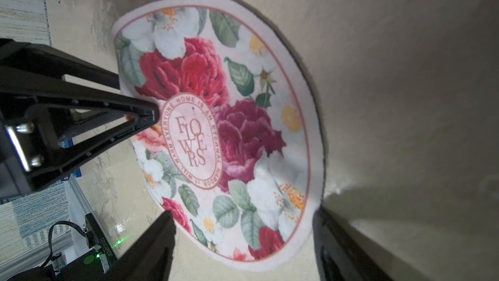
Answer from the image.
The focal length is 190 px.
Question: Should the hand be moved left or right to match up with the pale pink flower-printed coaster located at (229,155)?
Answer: left

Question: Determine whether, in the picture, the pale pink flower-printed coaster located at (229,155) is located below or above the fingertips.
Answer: above

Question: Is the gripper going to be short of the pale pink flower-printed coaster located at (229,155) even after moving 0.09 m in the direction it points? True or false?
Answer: false

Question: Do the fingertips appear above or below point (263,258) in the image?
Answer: above

